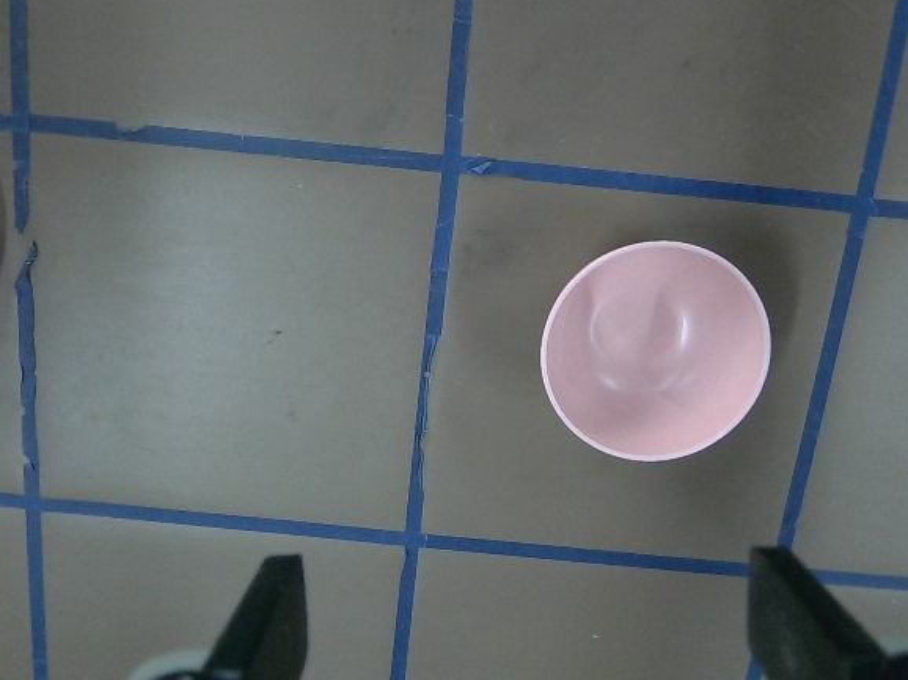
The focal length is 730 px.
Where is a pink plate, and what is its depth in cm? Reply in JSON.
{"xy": [655, 338], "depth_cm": 43.2}
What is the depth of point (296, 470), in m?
0.456
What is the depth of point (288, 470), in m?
0.456
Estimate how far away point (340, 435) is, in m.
0.450
